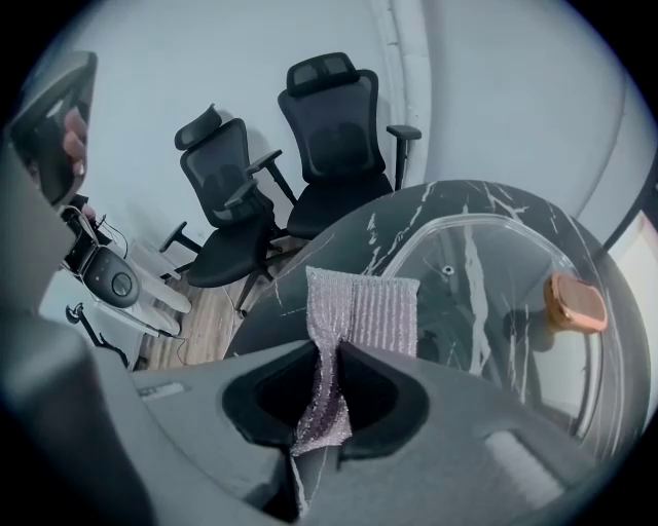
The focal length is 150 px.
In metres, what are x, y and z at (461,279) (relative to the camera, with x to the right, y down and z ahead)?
(0.133, 0.017, 0.130)

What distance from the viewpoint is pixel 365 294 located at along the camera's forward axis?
0.383ft

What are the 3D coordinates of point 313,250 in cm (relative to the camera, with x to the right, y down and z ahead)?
(-2.3, -1.8, 20.4)

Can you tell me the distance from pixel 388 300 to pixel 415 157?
0.709 meters

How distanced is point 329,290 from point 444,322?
10.6 centimetres

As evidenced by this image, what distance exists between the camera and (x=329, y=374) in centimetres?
9.3

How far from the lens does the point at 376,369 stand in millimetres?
66

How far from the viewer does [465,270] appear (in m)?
0.134

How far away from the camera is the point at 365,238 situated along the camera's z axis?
19.4 centimetres

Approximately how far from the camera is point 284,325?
0.491 feet

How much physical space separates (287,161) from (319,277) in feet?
3.409

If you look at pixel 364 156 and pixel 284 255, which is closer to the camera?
pixel 364 156

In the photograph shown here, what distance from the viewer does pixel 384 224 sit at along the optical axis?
203mm

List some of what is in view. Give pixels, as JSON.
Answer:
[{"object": "silvery mesh cloth", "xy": [360, 301]}]

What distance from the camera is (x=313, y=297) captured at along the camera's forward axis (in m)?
0.117

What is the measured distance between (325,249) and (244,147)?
0.921 meters

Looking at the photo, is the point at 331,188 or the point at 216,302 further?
the point at 216,302

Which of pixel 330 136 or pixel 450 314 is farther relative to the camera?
pixel 330 136
